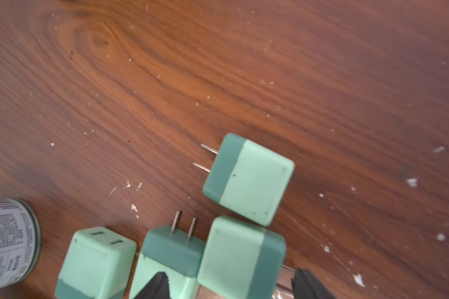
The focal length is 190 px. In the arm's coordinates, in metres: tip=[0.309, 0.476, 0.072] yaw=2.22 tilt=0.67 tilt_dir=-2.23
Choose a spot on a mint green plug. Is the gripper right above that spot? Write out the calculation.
Mint green plug: pixel (244, 253)
Where the gripper would land: (234, 268)
Gap right in the picture ≈ 0.007 m
Gap up in the picture ≈ 0.009 m
Picture right, in the arm's axes = (cos(yaw), sin(yaw)) = (cos(2.22), sin(2.22)) = (-0.605, 0.797)
Picture up, in the arm's axes = (-sin(yaw), cos(yaw)) = (-0.797, -0.605)
Move = gap right × picture right + gap up × picture up = 0.007 × (-0.605, 0.797) + 0.009 × (-0.797, -0.605) = (-0.011, 0.000) m
New position = tip + move = (0.309, 0.476) + (-0.011, 0.000) = (0.298, 0.476) m
Distance to move = √((-0.011)² + 0.000²) = 0.011 m
Lined up (within 0.02 m)? 0.011 < 0.02, so yes
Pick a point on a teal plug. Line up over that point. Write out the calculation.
Teal plug: pixel (94, 275)
Where the gripper would land: (234, 268)
Gap right in the picture ≈ -0.099 m
Gap up in the picture ≈ -0.009 m
Picture right, in the arm's axes = (cos(yaw), sin(yaw)) = (cos(2.22), sin(2.22)) = (-0.605, 0.797)
Picture up, in the arm's axes = (-sin(yaw), cos(yaw)) = (-0.797, -0.605)
Move = gap right × picture right + gap up × picture up = -0.099 × (-0.605, 0.797) + (-0.009) × (-0.797, -0.605) = (0.067, -0.073) m
New position = tip + move = (0.309, 0.476) + (0.067, -0.073) = (0.376, 0.403) m
Distance to move = √(0.067² + (-0.073)²) = 0.099 m
Lined up to begin with (within 0.02 m)? 0.099 ≥ 0.02, so no
